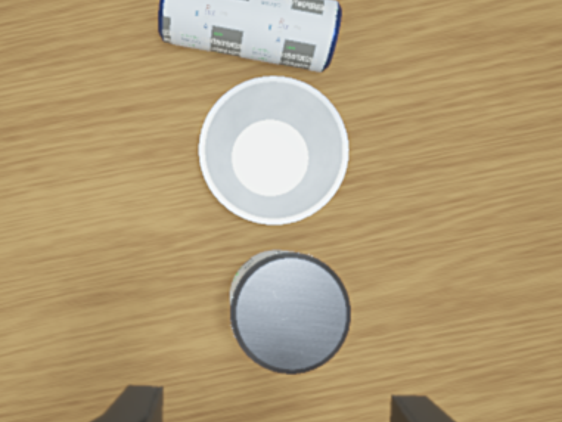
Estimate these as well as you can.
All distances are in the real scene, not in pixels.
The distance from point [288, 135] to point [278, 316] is 17.0 cm.
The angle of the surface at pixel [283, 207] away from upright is 30°.
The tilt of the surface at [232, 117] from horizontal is 59°.
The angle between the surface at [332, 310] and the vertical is 90°.
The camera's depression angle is 84°.
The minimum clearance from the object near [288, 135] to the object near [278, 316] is 2.0 cm.
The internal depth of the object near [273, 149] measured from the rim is 3.8 cm.
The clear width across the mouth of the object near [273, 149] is 10.2 cm.
